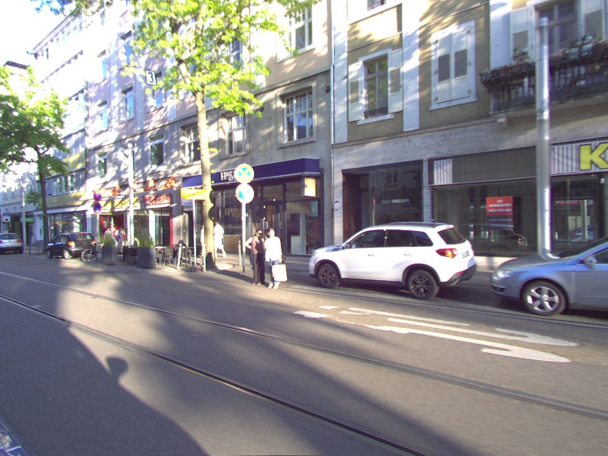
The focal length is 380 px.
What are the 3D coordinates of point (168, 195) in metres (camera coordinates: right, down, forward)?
(-8.15, -1.88, 22.41)

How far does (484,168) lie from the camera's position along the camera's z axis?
38.4 ft

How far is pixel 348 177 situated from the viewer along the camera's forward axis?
1536 centimetres

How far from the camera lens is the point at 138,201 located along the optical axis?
2470 centimetres

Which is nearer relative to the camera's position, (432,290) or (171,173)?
(432,290)

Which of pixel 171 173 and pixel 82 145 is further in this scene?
pixel 82 145

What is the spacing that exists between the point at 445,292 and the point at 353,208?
23.8ft

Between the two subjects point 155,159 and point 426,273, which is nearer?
point 426,273

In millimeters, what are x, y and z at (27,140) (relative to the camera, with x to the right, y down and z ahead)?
(-16987, -5219, 22444)

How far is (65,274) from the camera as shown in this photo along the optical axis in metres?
13.1

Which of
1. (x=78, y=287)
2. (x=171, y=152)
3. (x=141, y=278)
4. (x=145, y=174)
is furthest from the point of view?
(x=145, y=174)

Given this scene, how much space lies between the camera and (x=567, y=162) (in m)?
10.5

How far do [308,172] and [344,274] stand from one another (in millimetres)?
6567

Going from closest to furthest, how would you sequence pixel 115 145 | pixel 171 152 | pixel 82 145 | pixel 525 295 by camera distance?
pixel 525 295
pixel 171 152
pixel 115 145
pixel 82 145

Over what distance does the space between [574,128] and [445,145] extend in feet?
10.9

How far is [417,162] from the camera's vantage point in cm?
1312

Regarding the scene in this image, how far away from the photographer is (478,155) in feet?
38.9

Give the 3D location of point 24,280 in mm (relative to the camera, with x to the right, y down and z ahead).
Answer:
(-8925, 1629, 11626)

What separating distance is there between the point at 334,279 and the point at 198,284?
3.96 m

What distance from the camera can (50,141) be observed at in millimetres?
25149

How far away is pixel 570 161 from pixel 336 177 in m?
7.44

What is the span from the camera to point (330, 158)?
1546 cm

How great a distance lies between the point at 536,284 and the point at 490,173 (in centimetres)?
555
